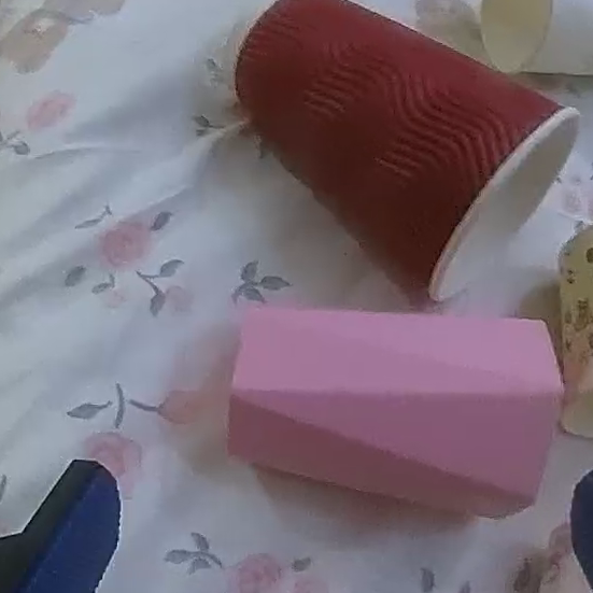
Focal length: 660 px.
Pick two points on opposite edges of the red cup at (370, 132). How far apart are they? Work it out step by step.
True size ~ 13.4 cm
Endpoints: (236, 57), (526, 219)
Size in pixels = sqrt((526 - 236)**2 + (219 - 57)**2) = 332 px
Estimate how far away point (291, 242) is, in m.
0.254
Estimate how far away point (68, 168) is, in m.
0.233
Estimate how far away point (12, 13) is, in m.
0.268
